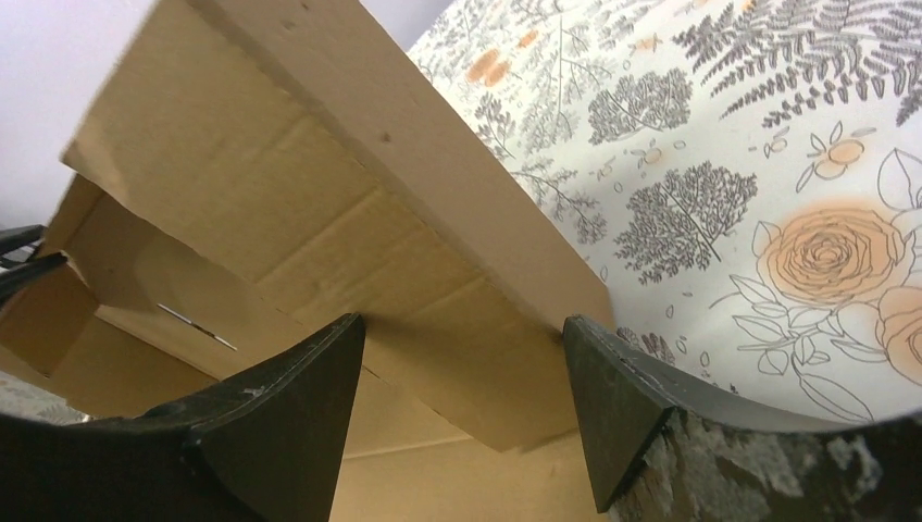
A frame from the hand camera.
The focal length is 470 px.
How far left or right should I steer the arm to line up with the sheet near column 699, row 124?
A: left 0.115 m B: right 0.115 m
B
Give the along-axis distance from the fingertip plane to the sheet near column 699, row 124.
A: 0.118 m B: 0.216 m
A
